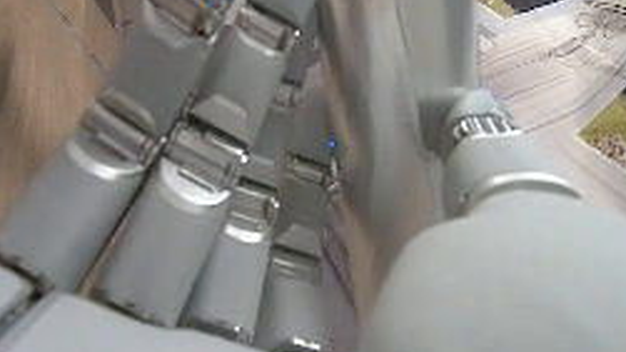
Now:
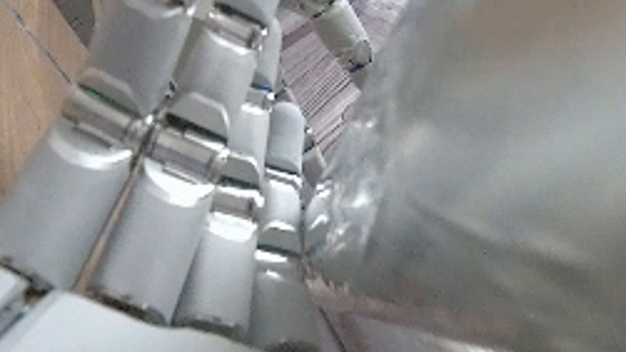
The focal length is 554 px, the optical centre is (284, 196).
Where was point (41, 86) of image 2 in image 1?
[82, 83]
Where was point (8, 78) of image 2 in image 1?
[51, 74]
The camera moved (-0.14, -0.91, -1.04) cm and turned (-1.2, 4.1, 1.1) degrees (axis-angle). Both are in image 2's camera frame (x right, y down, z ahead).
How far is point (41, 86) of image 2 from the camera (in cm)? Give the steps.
Same point in image 1: (82, 83)
Lens distortion: small, but non-square pixels can throw off triangulation
Depth ≈ 50.2 cm
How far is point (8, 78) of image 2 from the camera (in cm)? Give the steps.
Same point in image 1: (51, 74)
Lens distortion: small, but non-square pixels can throw off triangulation
Depth ≈ 43.1 cm
